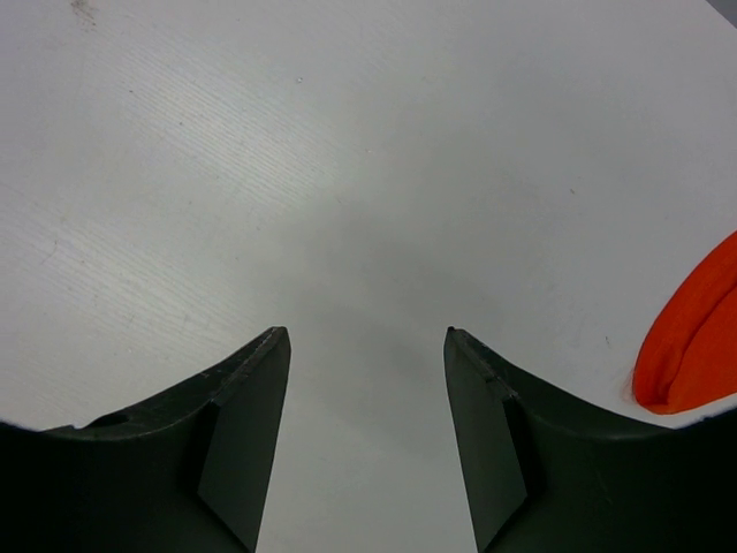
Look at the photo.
How far is it from the surface at (x=445, y=167) over to the table located at (x=346, y=161) (millimetres)? No need to be exact. 70 millimeters.
Taking the surface at (x=591, y=410) as the closer one, how much farther is the surface at (x=519, y=76) (millimetres)? No need to be exact. 240 millimeters.
Are the camera and the table located at (x=346, y=161) more than 500 millimeters apart? Write 1 for yes and 0 for no. 0
What distance separates the surface at (x=647, y=340) from the camera (millimetres)? No need to be exact. 355 millimeters.
In this picture, how far from the camera is the surface at (x=385, y=38) (millimetres)? No need to be exact. 305 millimeters.
